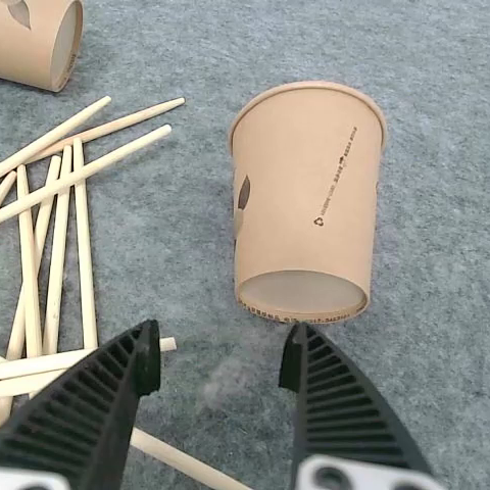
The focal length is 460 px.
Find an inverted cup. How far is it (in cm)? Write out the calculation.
Pixel: (306, 204)
Opposite edges: (233, 202), (376, 202)
Apparent span = 376 - 233 = 143 px
True span ~ 5.6 cm
Distance = focal length * true span / apparent span = 460 * 5.6 / 143 = 18.0 cm
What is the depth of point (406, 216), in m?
0.24
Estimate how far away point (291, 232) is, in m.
0.17
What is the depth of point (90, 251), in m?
0.21
